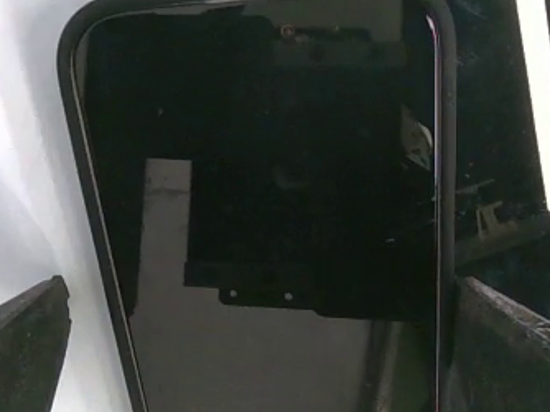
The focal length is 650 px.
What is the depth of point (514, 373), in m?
0.107
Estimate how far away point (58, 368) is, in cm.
14.3
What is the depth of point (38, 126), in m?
0.135
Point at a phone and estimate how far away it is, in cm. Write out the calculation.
Position in the image: (262, 122)
Endpoints: (105, 292), (451, 256)
Apparent size = √((451 - 105)² + (292 - 256)²) = 348 px
Actual size ≈ 7.7 cm
Depth = focal length · actual size / apparent size = 650 · 7.7 / 348 = 14.4 cm
